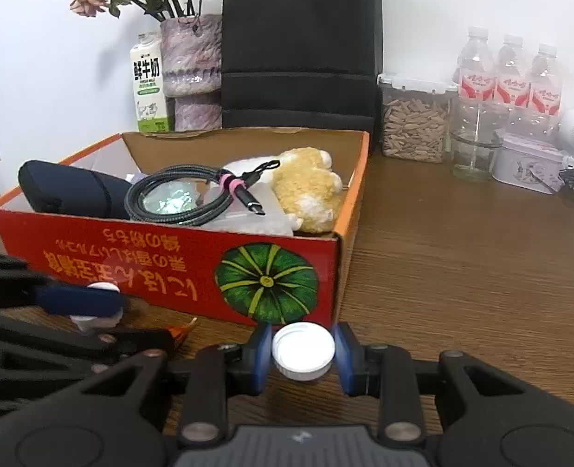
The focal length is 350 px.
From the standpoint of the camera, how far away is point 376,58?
439 millimetres

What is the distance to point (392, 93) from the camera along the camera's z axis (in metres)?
0.454

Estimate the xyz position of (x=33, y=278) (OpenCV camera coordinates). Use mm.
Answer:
(-136, 22, 147)

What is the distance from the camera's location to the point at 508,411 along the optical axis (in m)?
0.052

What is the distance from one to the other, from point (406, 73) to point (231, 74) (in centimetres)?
29.5

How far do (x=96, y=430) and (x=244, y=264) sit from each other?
0.440ft

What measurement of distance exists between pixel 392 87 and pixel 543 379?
415mm

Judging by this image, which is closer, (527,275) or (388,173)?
(527,275)

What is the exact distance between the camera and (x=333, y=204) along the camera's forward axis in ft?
0.929

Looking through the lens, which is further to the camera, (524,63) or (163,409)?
(524,63)

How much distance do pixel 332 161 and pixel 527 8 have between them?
457 millimetres

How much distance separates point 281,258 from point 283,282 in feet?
0.051

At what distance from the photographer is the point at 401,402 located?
0.211 ft

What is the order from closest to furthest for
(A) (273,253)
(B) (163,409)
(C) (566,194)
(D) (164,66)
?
1. (B) (163,409)
2. (A) (273,253)
3. (C) (566,194)
4. (D) (164,66)

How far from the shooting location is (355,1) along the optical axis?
0.397 m

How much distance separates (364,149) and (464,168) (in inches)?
9.00

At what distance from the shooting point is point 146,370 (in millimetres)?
77

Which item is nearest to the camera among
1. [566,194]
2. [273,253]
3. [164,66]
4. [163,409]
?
[163,409]

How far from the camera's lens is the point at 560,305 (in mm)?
203

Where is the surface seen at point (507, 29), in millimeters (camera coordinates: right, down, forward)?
(359, -347, 411)

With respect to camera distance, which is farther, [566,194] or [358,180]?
[566,194]

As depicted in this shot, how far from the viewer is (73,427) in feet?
0.159

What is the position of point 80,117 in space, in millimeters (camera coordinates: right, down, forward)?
(-613, -346, 849)
